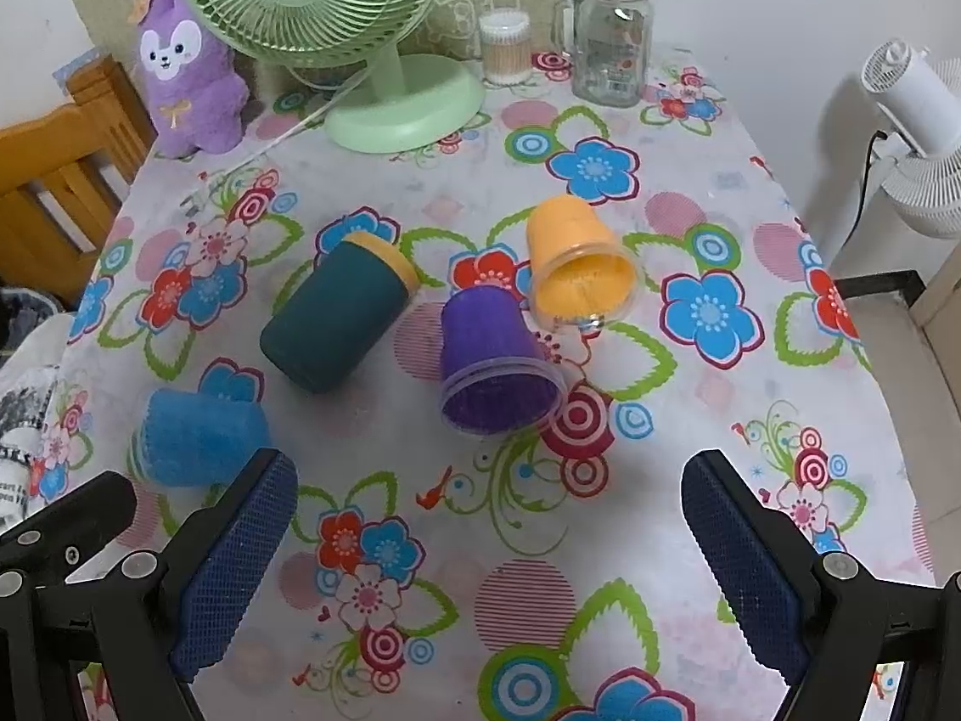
Answer: to be horizontally centred in the photo, the blue cup at column 200, row 437 moves right.
For the purple cup at column 493, row 365 to get to the blue cup at column 200, row 437, it must be dragged across the image to the left.
